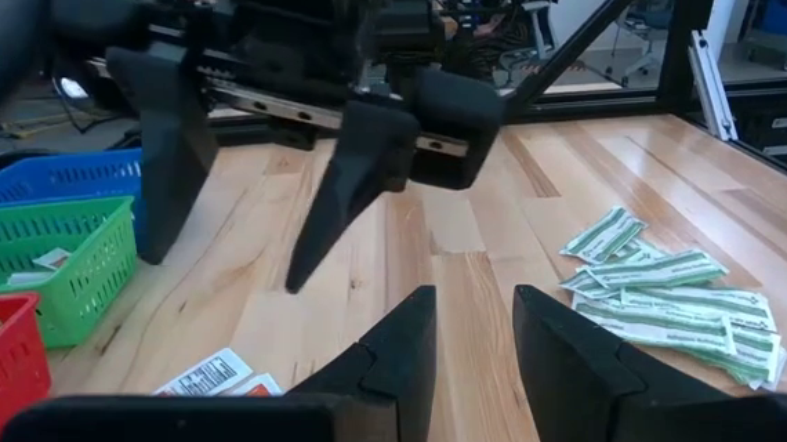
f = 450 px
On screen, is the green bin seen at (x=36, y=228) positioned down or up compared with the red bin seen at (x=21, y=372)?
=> up
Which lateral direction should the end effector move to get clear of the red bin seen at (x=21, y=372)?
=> right
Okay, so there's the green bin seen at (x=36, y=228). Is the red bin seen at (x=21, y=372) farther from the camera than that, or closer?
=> closer
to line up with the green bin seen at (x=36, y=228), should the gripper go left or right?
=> left
